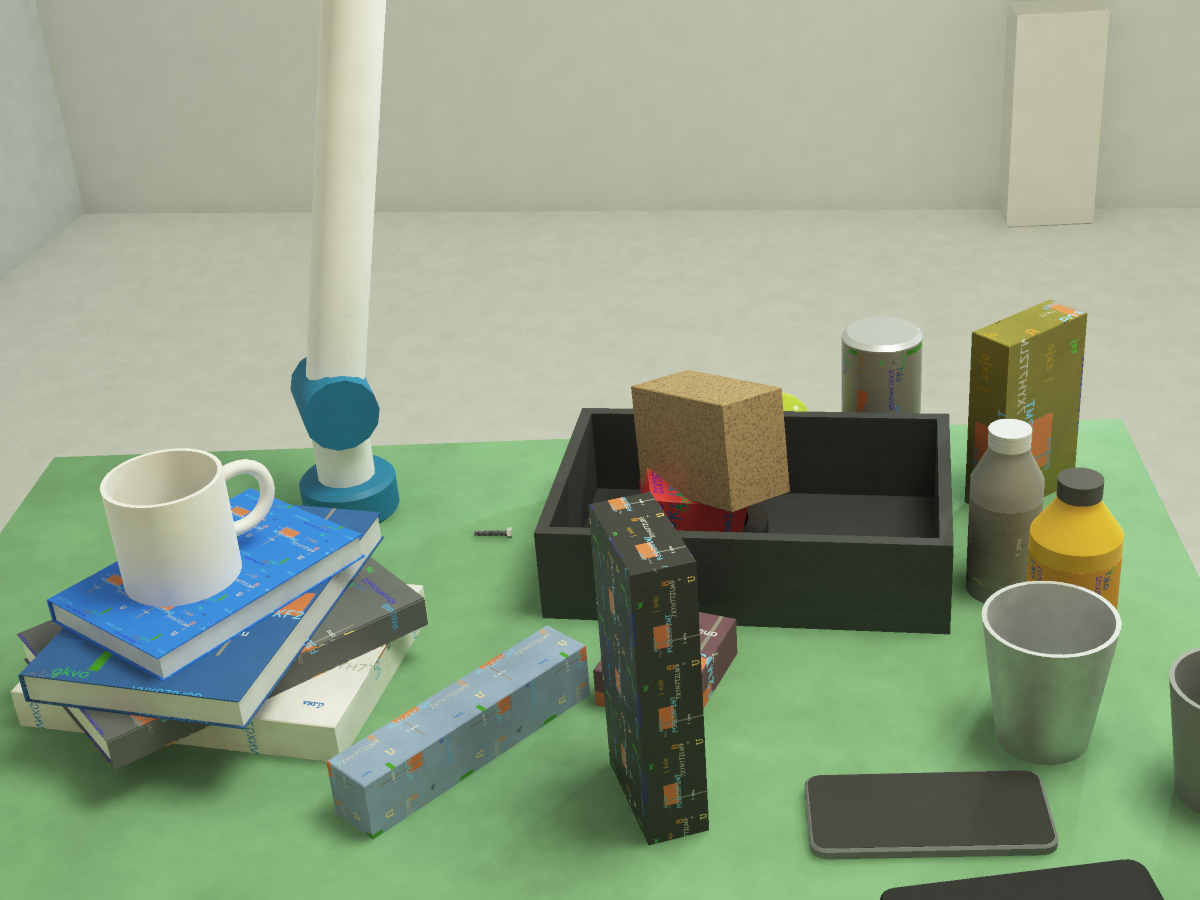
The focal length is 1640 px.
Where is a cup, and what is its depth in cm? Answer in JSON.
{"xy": [1048, 686], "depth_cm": 100.9}
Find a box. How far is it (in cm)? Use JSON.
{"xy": [712, 438], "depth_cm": 120.2}
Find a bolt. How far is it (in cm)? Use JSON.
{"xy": [495, 533], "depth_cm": 133.8}
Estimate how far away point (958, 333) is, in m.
3.738
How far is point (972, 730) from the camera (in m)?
1.084
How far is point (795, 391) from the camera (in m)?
3.538
